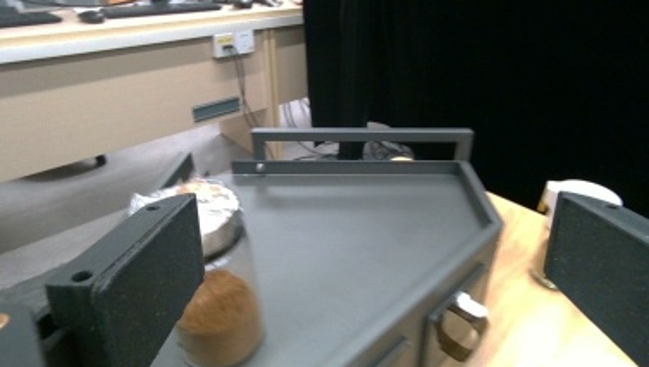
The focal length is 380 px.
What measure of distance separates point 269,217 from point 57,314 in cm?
32.1

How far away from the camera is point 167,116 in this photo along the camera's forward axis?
148.9cm

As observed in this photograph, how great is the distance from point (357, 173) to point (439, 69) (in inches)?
37.93

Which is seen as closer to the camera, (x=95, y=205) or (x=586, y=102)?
(x=586, y=102)

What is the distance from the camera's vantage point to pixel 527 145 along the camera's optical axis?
1.095 metres

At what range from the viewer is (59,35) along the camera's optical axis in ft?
3.786

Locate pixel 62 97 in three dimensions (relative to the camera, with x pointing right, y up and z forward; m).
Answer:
(-0.842, 0.277, 1.214)

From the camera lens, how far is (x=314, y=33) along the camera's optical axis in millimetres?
1505

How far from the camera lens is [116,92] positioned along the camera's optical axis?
131.9 centimetres

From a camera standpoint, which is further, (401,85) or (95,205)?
(95,205)

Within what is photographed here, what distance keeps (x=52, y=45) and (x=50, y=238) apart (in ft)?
2.652

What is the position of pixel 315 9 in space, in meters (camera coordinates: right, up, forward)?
(-0.032, 0.674, 1.449)

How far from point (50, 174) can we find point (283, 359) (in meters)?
2.201

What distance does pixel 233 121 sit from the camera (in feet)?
7.489

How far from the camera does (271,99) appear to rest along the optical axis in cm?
180.8

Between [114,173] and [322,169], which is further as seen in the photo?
[114,173]

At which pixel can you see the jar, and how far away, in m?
[216, 314], 0.230 m

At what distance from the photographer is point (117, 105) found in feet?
4.408
